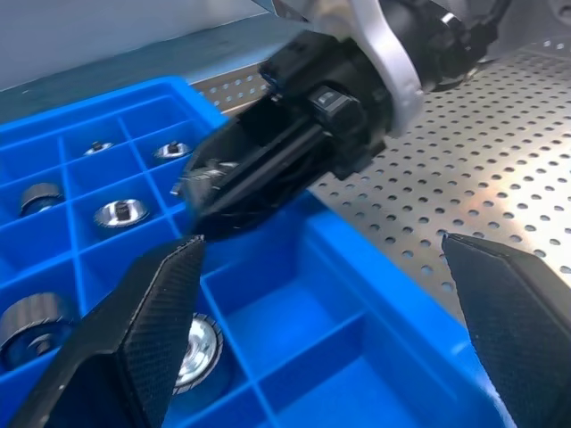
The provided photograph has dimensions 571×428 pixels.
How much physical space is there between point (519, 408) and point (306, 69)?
12.4 cm

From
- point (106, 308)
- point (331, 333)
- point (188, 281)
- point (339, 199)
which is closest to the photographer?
point (106, 308)

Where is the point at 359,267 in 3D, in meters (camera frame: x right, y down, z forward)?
(0.030, 0.021, 0.141)

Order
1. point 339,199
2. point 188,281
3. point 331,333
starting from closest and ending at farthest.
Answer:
point 188,281 < point 331,333 < point 339,199

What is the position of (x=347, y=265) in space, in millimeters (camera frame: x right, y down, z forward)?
(25, 21, 144)

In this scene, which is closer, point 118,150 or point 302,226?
point 302,226

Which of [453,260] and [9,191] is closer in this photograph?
[453,260]

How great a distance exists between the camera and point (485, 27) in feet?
0.476

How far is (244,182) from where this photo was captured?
5.43 inches

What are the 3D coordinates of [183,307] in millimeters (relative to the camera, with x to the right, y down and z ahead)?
(-25, 22, 83)

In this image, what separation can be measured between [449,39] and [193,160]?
124 mm

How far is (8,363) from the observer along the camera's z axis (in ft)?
0.492

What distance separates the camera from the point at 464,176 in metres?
0.278

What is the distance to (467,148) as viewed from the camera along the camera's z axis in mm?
302

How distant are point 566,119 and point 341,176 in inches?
11.77

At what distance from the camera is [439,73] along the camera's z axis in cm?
15.3

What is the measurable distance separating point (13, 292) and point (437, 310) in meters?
0.193

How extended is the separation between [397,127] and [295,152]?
0.156ft

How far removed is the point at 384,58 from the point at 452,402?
124 mm

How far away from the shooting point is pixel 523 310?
68 millimetres

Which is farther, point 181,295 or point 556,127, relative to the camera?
point 556,127

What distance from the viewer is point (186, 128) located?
255mm

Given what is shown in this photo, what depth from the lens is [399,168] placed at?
0.954 feet
